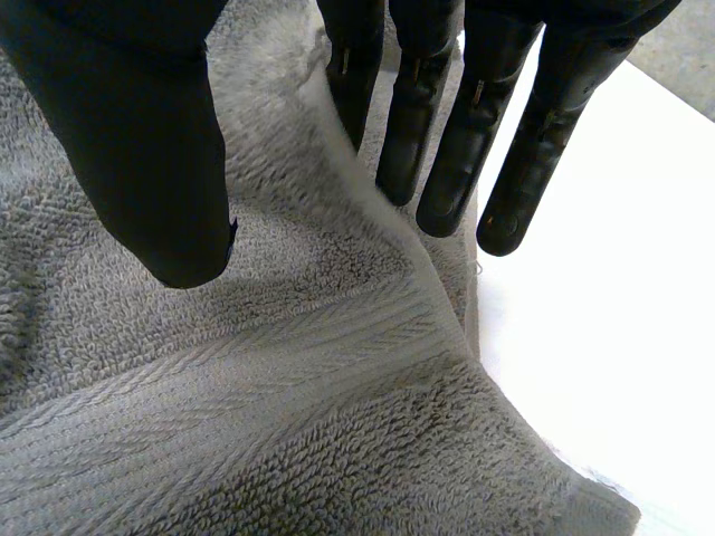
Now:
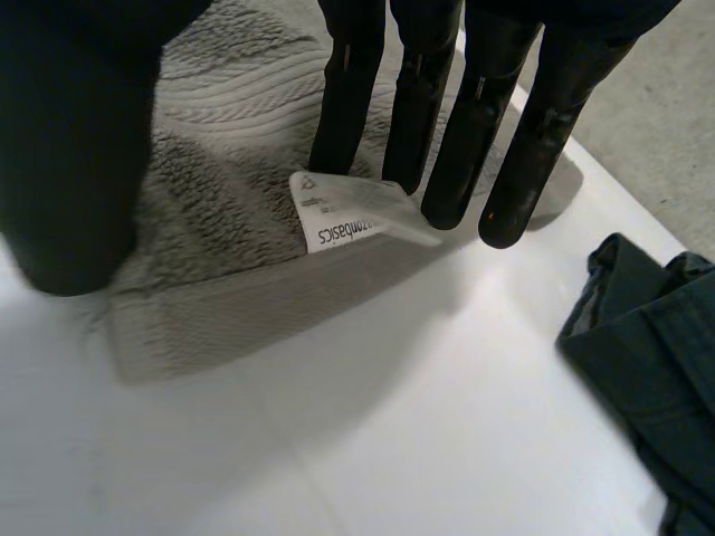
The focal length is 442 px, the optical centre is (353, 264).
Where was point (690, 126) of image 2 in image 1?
out of view
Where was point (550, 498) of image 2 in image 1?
out of view
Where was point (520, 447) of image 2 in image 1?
out of view
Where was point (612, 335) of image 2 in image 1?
out of view
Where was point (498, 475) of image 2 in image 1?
out of view
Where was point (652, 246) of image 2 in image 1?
out of view
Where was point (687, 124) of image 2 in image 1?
out of view
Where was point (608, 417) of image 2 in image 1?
out of view
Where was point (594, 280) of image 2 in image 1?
out of view
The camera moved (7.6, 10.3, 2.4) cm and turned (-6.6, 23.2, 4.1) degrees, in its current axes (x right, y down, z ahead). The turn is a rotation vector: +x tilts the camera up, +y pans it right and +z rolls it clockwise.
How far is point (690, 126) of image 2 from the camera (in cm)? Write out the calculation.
Match in image 1: out of view, so can't triangulate
Depth ≈ 46.1 cm
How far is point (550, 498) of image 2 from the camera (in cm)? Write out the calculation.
Match in image 1: out of view, so can't triangulate
Depth ≈ 13.0 cm
